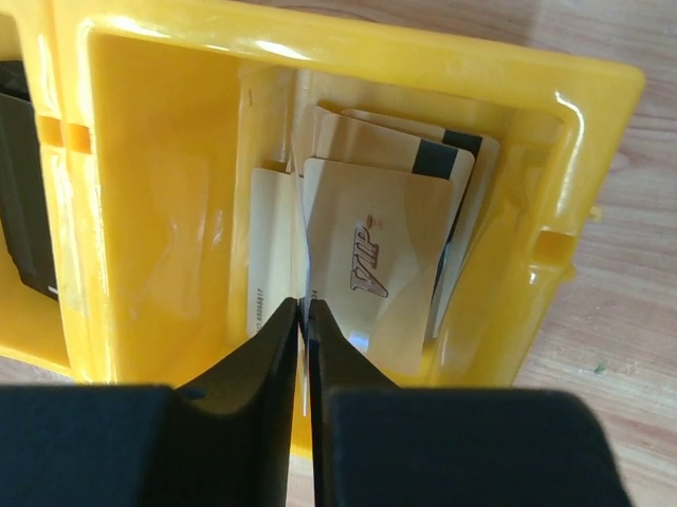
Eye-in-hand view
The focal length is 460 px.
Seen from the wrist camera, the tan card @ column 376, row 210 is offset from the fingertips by 1.0 in right.
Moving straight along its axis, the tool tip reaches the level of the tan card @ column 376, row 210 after 1.6 in.
